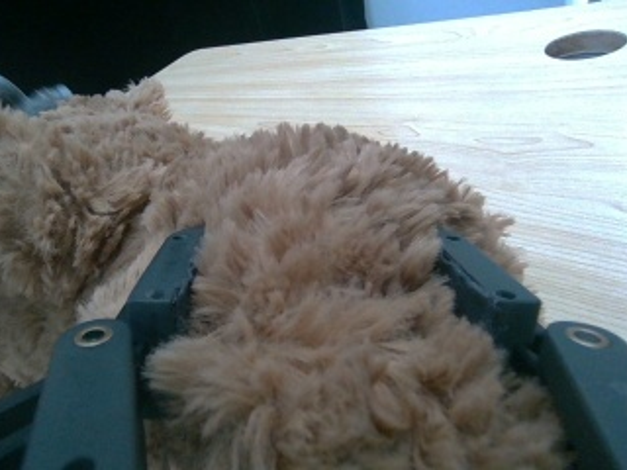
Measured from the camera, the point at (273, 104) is 16.3 inches away.
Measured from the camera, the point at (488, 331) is 2.9 inches away.
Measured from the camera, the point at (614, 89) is 11.2 inches away.
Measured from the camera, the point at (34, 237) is 3.8 inches away.
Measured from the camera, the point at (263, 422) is 2.2 inches away.
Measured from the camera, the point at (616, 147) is 9.5 inches away.
